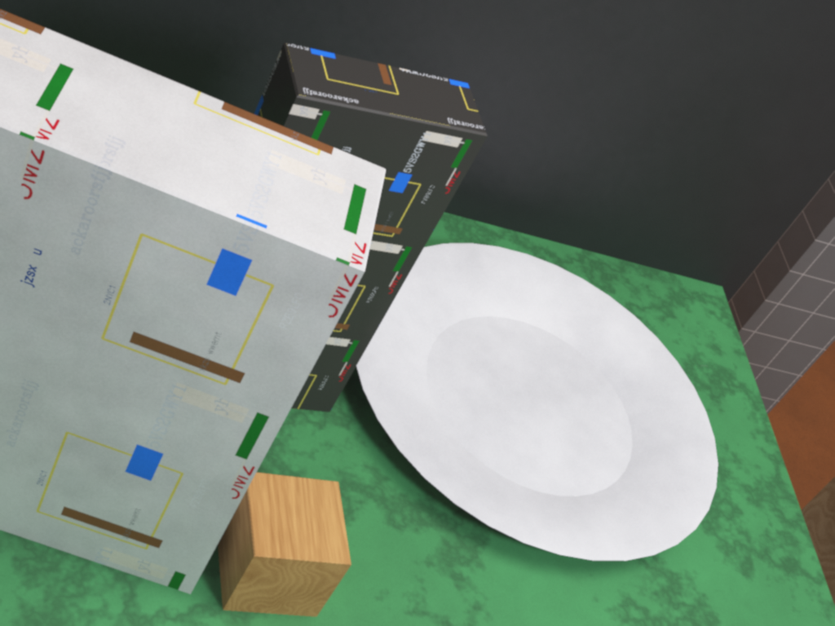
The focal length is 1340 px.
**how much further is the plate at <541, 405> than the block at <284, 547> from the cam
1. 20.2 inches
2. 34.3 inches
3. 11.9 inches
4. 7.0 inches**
4

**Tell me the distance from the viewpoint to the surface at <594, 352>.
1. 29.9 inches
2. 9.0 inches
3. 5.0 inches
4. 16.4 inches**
1

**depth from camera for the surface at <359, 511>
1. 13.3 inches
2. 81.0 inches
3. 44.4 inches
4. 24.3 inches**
4

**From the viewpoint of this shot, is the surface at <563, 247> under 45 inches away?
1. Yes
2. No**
1

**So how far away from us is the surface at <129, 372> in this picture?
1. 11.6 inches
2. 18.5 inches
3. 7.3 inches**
2

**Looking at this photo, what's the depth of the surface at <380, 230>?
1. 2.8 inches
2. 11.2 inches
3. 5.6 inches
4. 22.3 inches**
4

